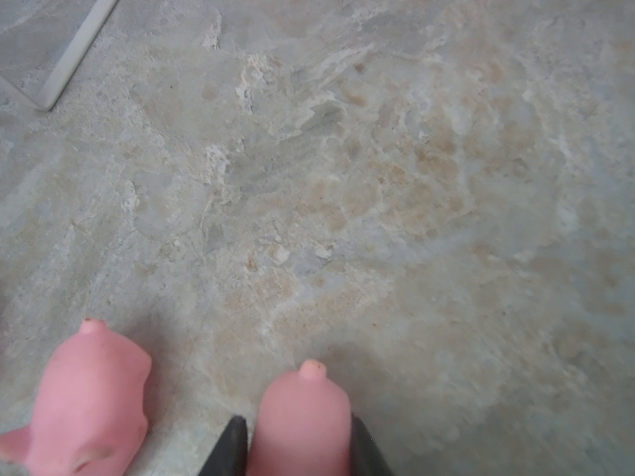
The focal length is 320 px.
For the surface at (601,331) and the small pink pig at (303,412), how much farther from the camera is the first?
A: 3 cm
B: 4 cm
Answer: A
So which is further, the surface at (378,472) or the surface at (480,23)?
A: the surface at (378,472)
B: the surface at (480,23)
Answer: B
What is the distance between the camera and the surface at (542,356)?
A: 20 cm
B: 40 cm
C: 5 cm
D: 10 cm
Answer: D
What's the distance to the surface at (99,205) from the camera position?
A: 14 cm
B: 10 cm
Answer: A
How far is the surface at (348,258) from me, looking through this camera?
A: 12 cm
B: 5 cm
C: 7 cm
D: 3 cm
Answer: A
